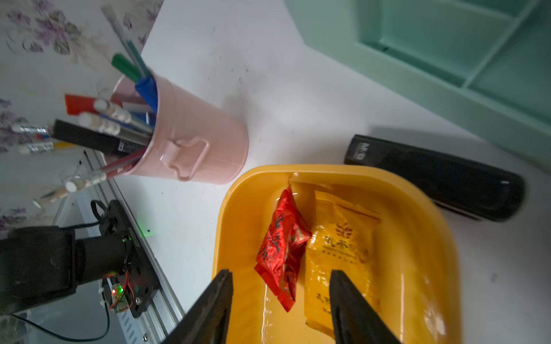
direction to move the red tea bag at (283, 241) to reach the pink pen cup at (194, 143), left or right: left
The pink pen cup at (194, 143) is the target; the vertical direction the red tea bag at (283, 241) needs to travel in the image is up.
